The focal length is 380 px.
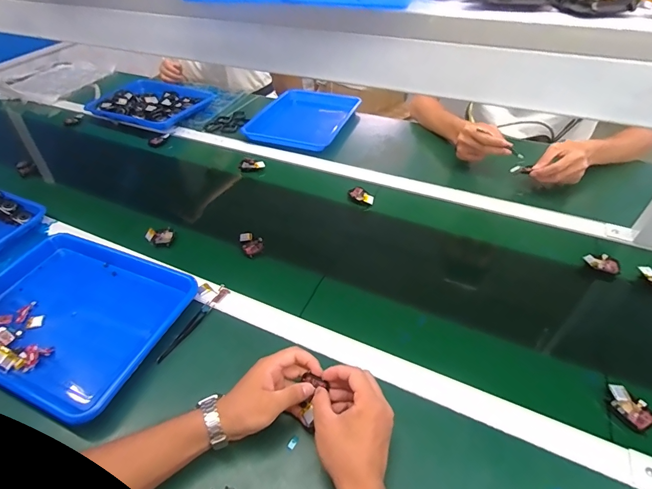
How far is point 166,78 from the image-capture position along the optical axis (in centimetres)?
118.6

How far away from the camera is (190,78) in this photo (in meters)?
1.308

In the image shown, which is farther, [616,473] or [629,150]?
[629,150]

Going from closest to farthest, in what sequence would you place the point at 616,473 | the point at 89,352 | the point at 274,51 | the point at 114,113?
1. the point at 274,51
2. the point at 616,473
3. the point at 89,352
4. the point at 114,113

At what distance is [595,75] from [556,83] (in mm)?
21

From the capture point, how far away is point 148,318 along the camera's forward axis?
1.811ft

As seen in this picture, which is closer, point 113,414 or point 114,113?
point 113,414

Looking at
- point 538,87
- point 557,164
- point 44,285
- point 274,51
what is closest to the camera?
point 538,87

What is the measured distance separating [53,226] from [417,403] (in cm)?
72.8

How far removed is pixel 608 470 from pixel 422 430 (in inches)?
7.59

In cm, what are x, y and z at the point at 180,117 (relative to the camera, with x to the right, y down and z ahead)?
(-39.7, -34.5, 101.0)

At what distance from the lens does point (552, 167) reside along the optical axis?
0.755m

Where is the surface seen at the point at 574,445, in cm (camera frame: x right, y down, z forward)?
(28.2, 23.0, 45.7)

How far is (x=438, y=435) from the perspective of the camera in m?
0.460

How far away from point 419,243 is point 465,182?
36.0 cm

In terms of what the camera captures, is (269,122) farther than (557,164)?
Yes

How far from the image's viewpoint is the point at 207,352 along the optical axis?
1.761 feet

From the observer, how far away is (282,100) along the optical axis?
3.674 feet

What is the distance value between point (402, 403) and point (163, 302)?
0.369 metres

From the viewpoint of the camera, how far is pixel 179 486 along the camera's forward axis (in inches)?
16.05

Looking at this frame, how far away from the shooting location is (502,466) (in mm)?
435

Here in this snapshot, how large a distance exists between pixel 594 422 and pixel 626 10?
455 mm

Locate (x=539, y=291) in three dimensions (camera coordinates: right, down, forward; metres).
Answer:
(0.592, 0.132, 1.108)
